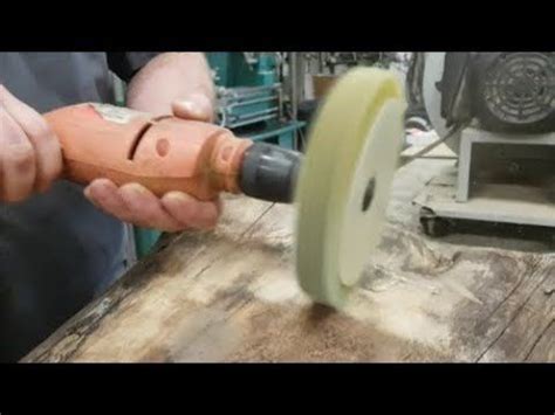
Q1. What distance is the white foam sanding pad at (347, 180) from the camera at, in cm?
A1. 57.8 centimeters.

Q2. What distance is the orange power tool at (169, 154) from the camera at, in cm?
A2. 65.2 centimeters.

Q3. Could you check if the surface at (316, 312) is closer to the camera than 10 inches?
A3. No.

